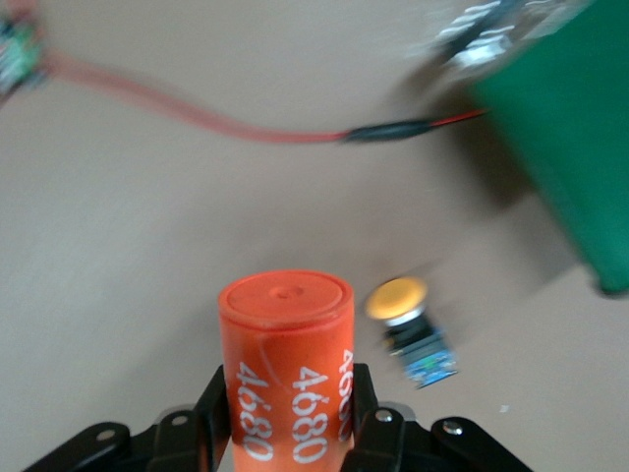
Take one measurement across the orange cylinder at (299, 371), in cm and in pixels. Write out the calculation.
Real size ≈ 4.2 cm
Edge pixels: (224, 371), (352, 371)
Size in the image = 352 - 224 = 128 px
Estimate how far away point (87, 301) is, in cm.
28.3
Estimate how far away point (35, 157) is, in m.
0.250
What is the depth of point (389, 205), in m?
0.267
